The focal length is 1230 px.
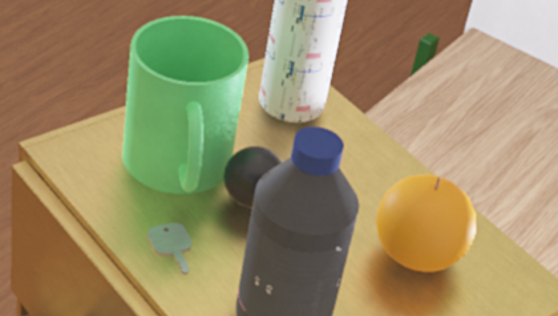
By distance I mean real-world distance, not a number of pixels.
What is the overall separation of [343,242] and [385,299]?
110 millimetres

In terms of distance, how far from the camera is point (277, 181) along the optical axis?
2.460 feet

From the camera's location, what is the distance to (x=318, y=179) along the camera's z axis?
0.738 metres

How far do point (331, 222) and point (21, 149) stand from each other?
0.953 ft

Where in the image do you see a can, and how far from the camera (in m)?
(303, 35), 0.929 m

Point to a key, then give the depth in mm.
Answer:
[172,242], 862 mm

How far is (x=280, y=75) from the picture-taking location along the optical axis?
0.958 m

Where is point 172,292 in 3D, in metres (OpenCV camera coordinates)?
(-0.072, 0.091, 0.830)

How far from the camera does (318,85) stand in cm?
96.6

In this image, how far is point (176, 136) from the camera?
87.0 centimetres

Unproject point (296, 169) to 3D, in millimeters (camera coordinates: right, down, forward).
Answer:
(11, 7, 741)

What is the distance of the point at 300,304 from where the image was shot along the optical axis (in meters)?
0.781

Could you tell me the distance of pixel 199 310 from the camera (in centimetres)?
82.2

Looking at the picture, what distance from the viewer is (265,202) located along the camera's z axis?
75.1 cm

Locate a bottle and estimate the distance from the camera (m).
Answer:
(298, 243), 0.747 m

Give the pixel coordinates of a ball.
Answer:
[247, 173]
